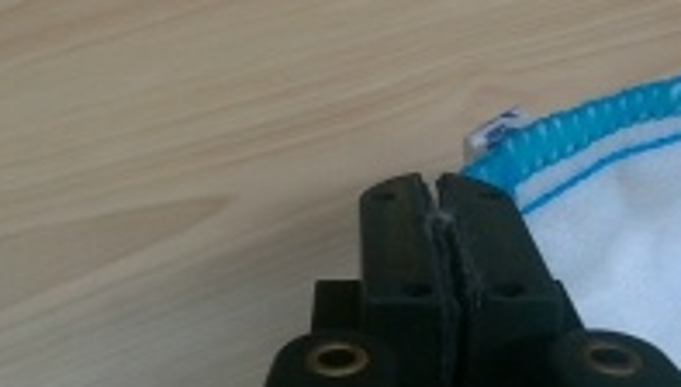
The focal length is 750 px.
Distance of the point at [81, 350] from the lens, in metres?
0.15
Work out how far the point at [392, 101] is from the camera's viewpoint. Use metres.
0.19
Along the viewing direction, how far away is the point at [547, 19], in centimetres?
21
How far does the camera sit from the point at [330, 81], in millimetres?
194
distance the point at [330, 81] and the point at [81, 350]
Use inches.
3
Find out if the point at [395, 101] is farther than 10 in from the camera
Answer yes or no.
No.
